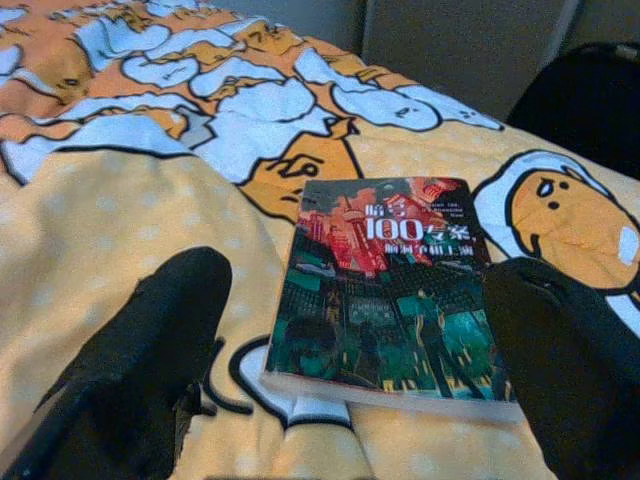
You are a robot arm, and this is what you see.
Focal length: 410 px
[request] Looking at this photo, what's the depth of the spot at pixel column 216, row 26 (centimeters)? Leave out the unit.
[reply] 73
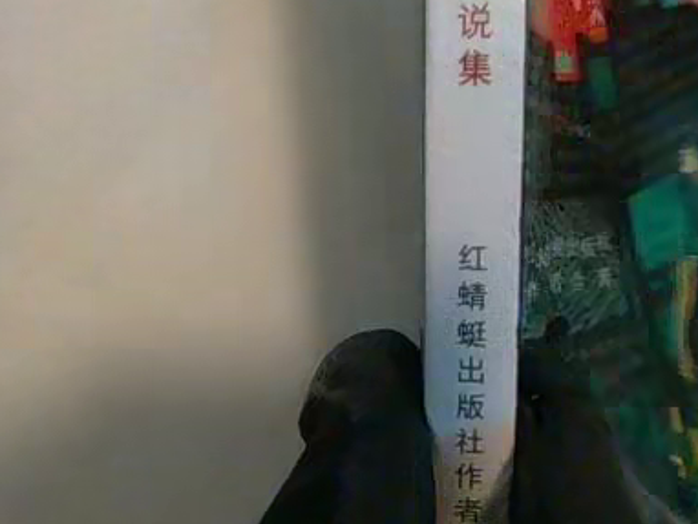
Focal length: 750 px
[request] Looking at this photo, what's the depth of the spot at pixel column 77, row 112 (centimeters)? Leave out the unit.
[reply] 15
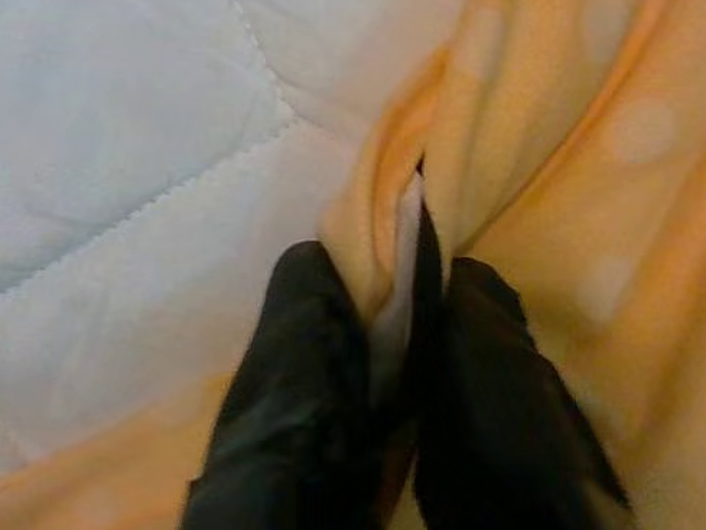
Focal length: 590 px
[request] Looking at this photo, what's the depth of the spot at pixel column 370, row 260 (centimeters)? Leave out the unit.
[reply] 7
